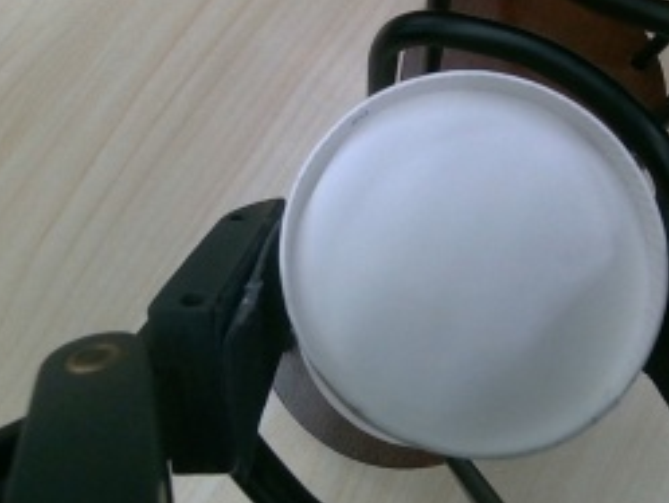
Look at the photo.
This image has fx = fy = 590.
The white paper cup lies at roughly 7.6 cm from the camera.
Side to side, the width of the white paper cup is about 5.0 cm.
